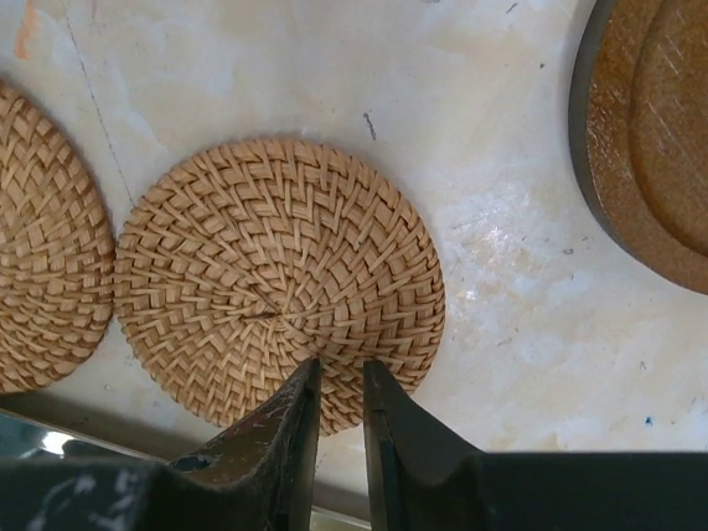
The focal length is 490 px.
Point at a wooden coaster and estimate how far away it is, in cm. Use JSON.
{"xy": [660, 88], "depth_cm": 11.3}
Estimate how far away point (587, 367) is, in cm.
15.4
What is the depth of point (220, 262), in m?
0.14
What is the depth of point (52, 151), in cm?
13.3
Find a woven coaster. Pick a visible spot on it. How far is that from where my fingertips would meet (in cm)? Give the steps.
Where the fingertips would meet: at (341, 362), depth ≈ 14.9 cm
Woven coaster: at (272, 254), depth ≈ 14.1 cm
Forward = object depth - fingertip depth = 14.1 - 14.9 = -0.8 cm
Right of the fingertips ≈ -2.0 cm
Down from the fingertips ≈ -3.2 cm
Distance = √(forward² + right² + down²) = √((-0.8)² + (-2.0)² + (-3.2)²) = 3.9 cm
